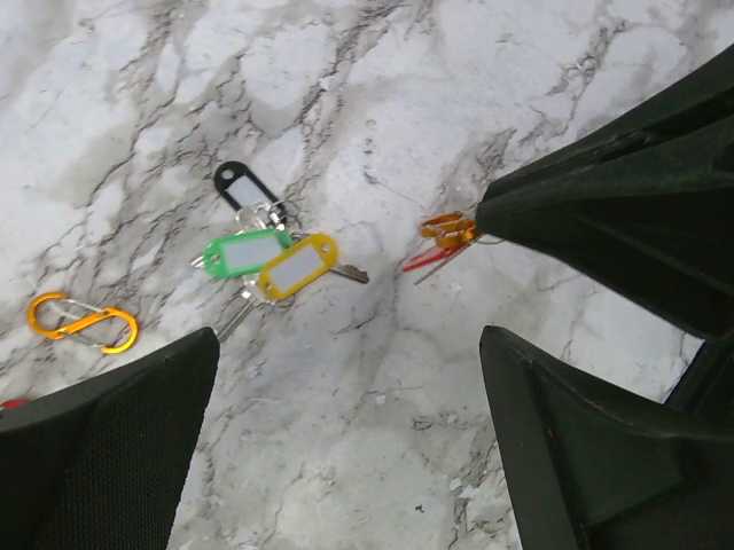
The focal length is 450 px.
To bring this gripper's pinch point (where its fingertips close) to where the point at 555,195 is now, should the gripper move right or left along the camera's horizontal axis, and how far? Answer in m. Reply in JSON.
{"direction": "right", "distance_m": 0.058}

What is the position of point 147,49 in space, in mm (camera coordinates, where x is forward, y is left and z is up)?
(252, 127, 131)

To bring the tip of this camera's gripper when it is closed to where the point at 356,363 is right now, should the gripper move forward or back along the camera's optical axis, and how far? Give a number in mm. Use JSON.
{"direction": "forward", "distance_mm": 109}

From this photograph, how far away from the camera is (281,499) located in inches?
9.41

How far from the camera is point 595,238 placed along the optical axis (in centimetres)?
13.4

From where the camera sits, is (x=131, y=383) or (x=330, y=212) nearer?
(x=131, y=383)

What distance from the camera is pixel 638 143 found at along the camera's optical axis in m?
0.109

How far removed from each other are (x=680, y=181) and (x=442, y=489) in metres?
0.222

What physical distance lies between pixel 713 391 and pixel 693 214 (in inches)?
10.66

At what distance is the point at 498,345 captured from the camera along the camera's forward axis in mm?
132

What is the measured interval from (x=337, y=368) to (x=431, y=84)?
0.192 metres

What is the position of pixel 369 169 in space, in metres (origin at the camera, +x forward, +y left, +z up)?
(0.275, 0.001, 0.069)

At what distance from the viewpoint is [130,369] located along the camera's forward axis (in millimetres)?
103

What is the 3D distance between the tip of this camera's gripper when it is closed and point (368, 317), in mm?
114

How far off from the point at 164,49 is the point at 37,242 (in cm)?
12.7

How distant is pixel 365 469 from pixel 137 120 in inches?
9.10

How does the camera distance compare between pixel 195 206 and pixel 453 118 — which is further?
pixel 453 118

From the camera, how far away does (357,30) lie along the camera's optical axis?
0.285 meters

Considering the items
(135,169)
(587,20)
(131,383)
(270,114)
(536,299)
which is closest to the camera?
(131,383)

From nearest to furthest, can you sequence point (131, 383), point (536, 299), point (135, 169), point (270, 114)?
point (131, 383) → point (135, 169) → point (270, 114) → point (536, 299)

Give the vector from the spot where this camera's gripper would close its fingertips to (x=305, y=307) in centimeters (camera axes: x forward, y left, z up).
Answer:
(10.6, 3.0, 0.3)

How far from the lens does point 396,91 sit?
287 mm

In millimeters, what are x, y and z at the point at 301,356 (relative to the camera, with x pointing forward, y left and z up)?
(251, 39, -42)

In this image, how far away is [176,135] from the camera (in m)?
0.250

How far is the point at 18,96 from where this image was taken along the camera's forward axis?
0.232m

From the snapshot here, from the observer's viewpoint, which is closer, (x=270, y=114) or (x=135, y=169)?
(x=135, y=169)

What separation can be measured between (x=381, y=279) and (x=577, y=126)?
0.186 metres
